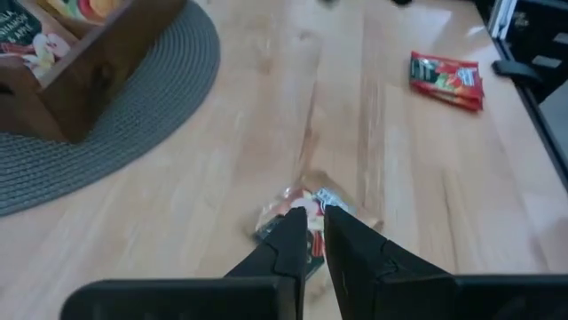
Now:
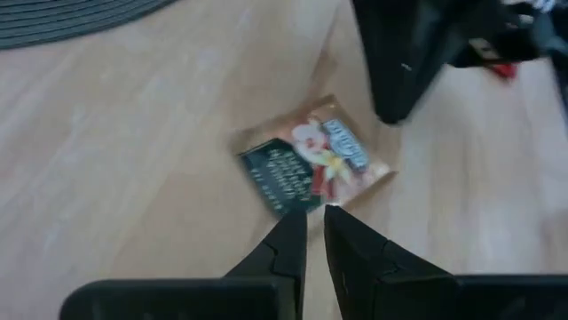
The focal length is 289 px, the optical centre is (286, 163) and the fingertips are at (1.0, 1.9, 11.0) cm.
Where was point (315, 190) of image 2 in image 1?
[315, 253]
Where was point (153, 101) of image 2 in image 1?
[180, 206]
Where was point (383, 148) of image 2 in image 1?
[370, 203]
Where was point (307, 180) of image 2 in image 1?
[308, 245]
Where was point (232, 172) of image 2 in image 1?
[249, 250]
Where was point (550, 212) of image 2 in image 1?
[538, 230]
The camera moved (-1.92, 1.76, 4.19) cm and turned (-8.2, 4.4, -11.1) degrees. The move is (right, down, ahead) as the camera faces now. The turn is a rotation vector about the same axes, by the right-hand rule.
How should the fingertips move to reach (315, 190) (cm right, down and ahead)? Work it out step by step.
Same point in image 1: (315, 253)
Lens distortion: small
With the camera's turn undone = (315, 253) rotated by (8.2, -4.4, 11.1) degrees = (279, 211)
Shift in x = 279 − 315 = -36 px
Pixels from centre = 279 − 286 = -7 px
Depth = (focal length × move right − pixels from centre × move ahead) / shift = (289 × (-1.92) − (-7) × 4.19) / (-36) = (-554.88 − (-29.33)) / (-36) = -525.55 / (-36) = 14.6 cm
Right of the camera = (x − centre x) × depth / focal length = (315 − 286) × 14.6 / 289 = 1.5 cm
Down from the camera = (y − centre y) × depth / focal length = (190 − 163) × 14.6 / 289 = 1.4 cm
From the fingertips = (right, down, depth) − fingertips = (1.5, 1.4, 14.6) − (1.0, 1.9, 11.0) = (0.5, -0.5, 3.6) cm
Is that point where the fingertips would close? no
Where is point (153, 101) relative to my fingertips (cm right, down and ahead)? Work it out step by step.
Same point in image 1: (180, 206)
Lens distortion: small
With the camera's turn undone = (180, 206) rotated by (8.2, -4.4, 11.1) degrees = (152, 141)
Shift in y = 141 − 101 = 40 px
Pixels from centre = 141 − 163 = -22 px
Depth = (focal length × move down − pixels from centre × move ahead) / shift = (289 × 1.76 − (-22) × 4.19) / 40 = (508.64 − (-92.18)) / 40 = 600.82 / 40 = 15.0 cm
Right of the camera = (x − centre x) × depth / focal length = (153 − 286) × 15.0 / 289 = -6.9 cm
Down from the camera = (y − centre y) × depth / focal length = (101 − 163) × 15.0 / 289 = -3.2 cm
From the fingertips = (right, down, depth) − fingertips = (-6.9, -3.2, 15.0) − (1.0, 1.9, 11.0) = (-7.9, -5.1, 4.0) cm
Is that point where the fingertips would close? no
